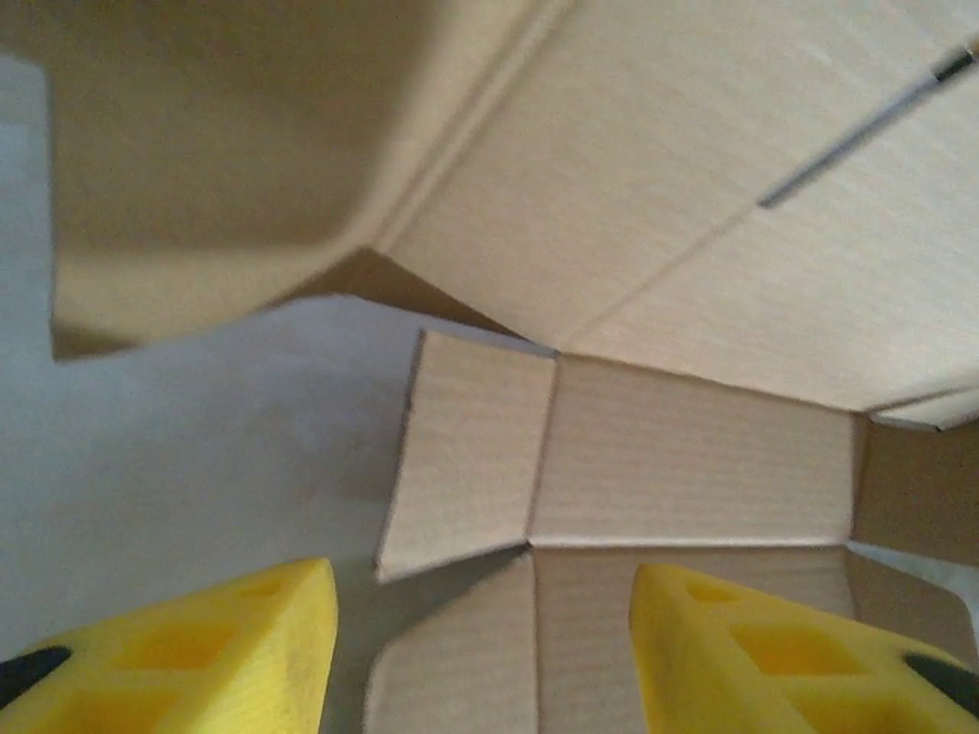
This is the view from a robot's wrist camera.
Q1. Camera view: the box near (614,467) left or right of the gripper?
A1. Right

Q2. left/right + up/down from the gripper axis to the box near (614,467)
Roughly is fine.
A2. 0.04 m to the right, 0.03 m down

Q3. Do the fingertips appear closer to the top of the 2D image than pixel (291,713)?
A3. Yes

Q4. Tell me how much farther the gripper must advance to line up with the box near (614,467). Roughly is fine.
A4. 0.07 m

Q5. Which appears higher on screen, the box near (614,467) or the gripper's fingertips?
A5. The box near (614,467)

